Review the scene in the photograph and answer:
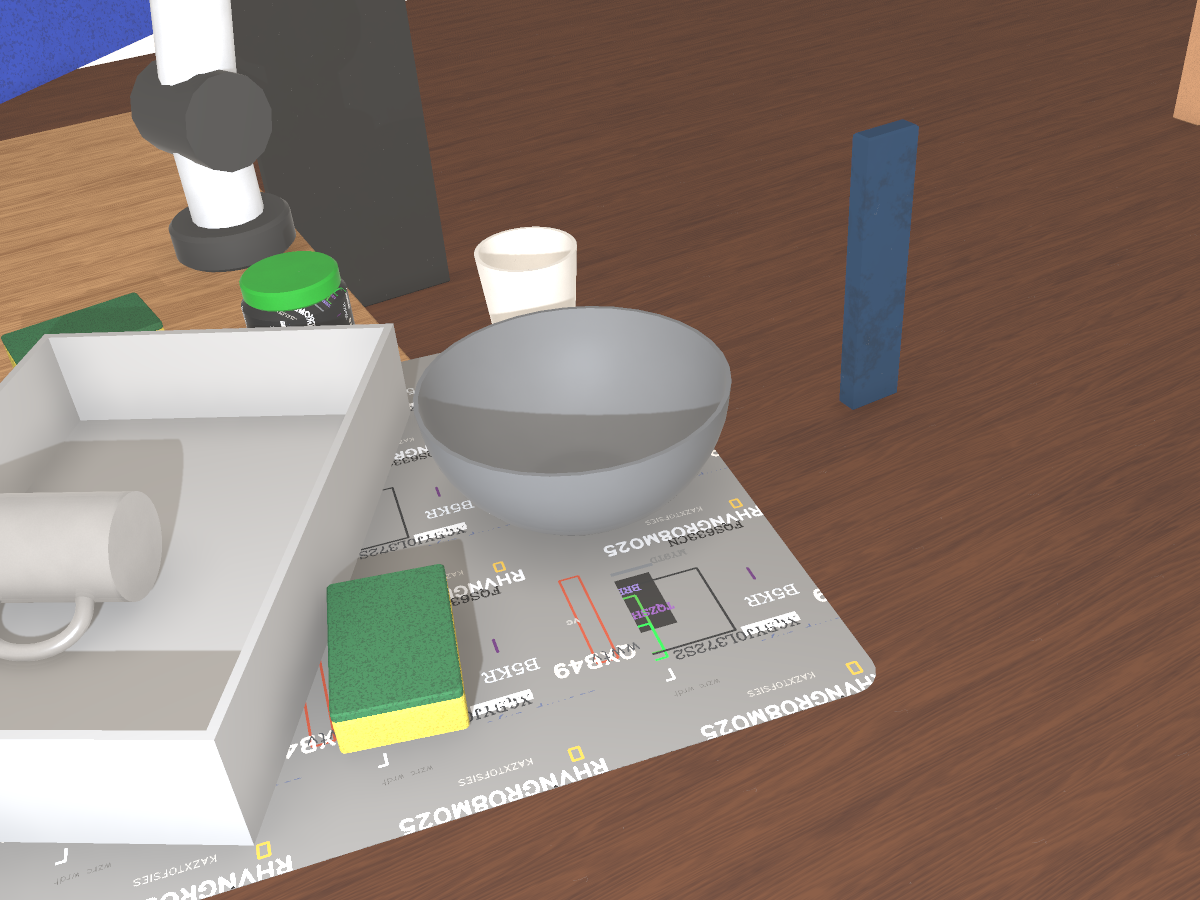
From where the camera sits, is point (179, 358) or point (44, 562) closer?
point (44, 562)

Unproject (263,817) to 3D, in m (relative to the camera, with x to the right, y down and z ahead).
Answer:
(-0.166, 0.181, 0.585)

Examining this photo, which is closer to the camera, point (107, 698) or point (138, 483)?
point (107, 698)

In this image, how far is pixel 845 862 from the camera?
4.926ft

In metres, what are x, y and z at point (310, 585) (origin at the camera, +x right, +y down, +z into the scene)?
(-0.161, 0.075, 0.659)

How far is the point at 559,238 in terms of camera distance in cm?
86.9

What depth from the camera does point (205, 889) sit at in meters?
0.56

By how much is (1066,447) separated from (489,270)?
165.2 centimetres

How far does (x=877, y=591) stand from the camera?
6.250ft

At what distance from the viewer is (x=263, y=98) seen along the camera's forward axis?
1.06m

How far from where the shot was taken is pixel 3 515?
0.69m

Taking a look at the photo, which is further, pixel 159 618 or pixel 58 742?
pixel 159 618

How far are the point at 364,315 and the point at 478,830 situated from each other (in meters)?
0.84

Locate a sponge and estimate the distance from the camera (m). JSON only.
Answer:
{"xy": [393, 659], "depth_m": 0.627}

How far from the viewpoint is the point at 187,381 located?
874 millimetres

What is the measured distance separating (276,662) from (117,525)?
0.15 m

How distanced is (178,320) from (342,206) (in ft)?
5.68

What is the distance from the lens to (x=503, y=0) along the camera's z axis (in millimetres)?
5088
